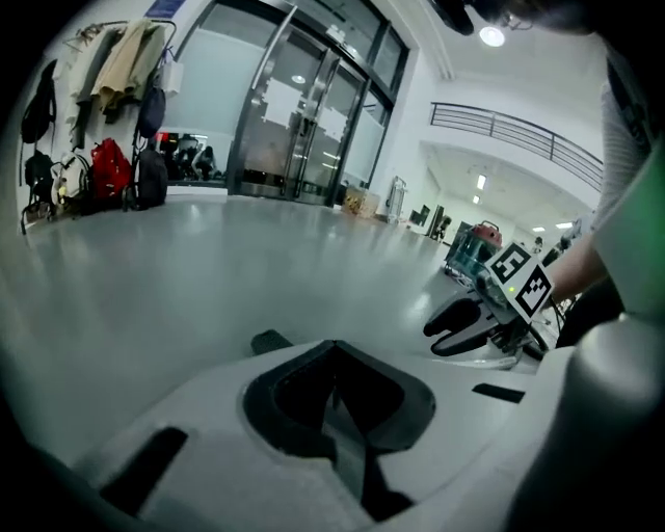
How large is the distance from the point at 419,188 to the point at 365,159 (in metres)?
2.795

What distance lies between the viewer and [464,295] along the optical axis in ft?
0.724

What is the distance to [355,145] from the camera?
255.0 centimetres

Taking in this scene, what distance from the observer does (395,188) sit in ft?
11.004

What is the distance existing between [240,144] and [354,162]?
210.1cm

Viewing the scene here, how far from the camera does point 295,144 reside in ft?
6.058

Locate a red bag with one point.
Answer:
(109, 165)

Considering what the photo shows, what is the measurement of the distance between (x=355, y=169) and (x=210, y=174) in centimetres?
252.7

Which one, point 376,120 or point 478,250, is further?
point 376,120

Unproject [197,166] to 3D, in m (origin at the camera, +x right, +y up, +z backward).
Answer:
(-1.496, 1.067, -1.259)

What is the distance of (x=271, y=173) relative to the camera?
1.860 metres

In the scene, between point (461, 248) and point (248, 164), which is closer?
point (461, 248)

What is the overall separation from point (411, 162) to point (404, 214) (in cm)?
154.9

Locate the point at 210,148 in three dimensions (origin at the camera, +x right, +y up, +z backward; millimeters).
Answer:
(-1355, 1272, -1242)

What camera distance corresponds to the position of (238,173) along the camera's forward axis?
5.160 ft

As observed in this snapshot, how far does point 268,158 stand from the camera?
1726 mm

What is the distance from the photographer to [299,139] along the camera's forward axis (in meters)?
1.843
